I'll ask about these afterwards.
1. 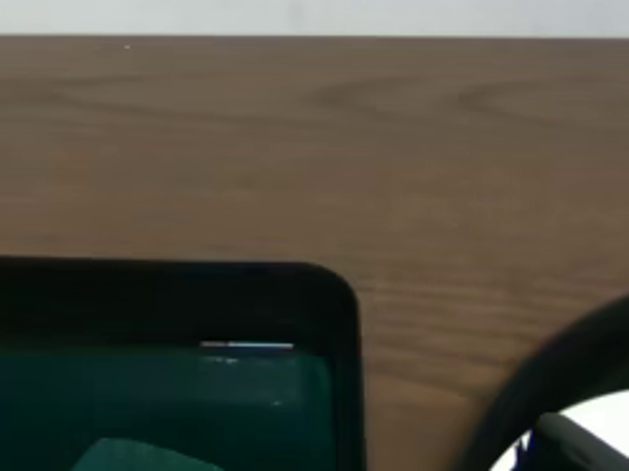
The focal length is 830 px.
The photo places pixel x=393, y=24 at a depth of 59.6 cm.
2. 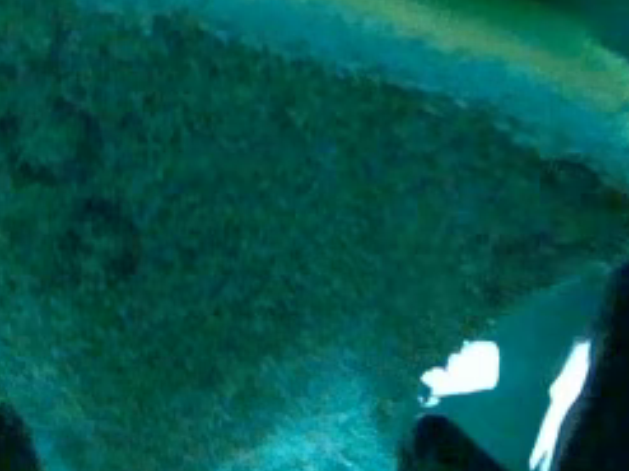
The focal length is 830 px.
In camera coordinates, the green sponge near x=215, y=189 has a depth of 6.6 cm.
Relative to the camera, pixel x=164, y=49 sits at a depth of 5.8 cm.
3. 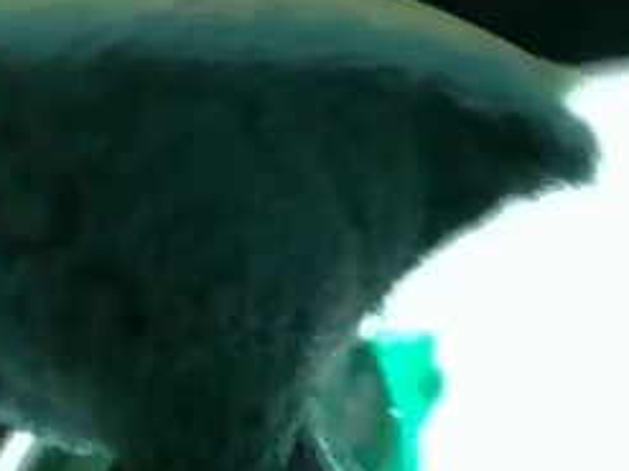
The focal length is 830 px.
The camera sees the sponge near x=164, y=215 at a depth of 7.8 cm.
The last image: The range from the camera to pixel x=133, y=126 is 7.7 cm.
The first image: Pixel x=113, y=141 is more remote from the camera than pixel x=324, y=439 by 17.9 cm.
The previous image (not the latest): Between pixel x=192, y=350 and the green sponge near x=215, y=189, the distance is 1.7 cm.
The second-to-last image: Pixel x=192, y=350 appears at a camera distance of 7.4 cm.
